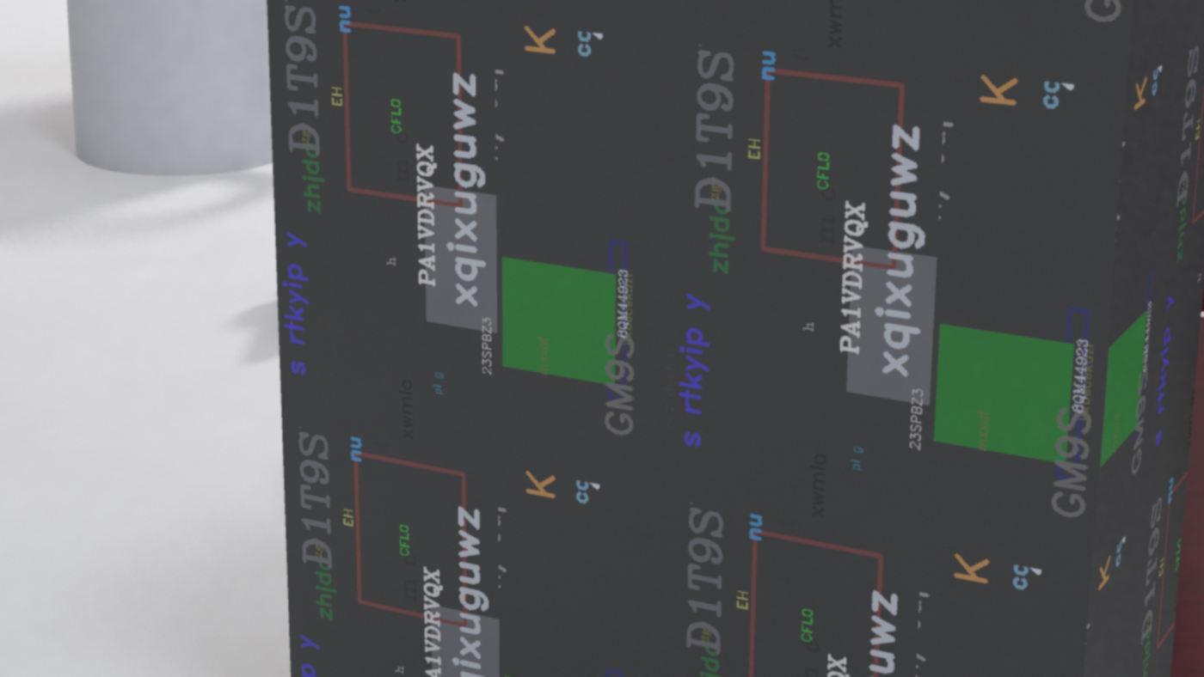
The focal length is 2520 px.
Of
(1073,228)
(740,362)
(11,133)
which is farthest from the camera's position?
(11,133)

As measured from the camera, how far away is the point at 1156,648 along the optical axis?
18.02 inches

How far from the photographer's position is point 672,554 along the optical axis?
0.441 meters

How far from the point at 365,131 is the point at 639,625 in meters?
0.100

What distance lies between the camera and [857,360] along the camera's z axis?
41.4 centimetres

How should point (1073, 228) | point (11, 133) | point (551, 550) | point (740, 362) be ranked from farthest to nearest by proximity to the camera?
point (11, 133) → point (551, 550) → point (740, 362) → point (1073, 228)

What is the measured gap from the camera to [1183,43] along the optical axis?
0.408m

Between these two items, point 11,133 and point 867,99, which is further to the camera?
point 11,133

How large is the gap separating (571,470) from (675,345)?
0.108 feet

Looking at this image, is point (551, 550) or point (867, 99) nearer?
point (867, 99)

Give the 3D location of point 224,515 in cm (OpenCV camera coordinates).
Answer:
(-9.2, 4.3, 61.2)

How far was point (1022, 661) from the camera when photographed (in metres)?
0.415

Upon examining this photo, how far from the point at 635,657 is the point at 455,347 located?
64 mm

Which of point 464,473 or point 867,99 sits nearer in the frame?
point 867,99

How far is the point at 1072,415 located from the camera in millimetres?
399

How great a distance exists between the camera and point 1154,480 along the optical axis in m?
0.436

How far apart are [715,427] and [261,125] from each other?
1.735 feet

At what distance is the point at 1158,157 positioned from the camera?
1.328 feet

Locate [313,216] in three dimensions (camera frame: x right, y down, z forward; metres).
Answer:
(-0.052, -0.022, 0.455)

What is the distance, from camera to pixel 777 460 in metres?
0.426

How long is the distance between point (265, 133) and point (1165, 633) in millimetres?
537

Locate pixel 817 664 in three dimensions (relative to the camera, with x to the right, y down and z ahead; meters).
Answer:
(0.037, 0.056, 0.434)
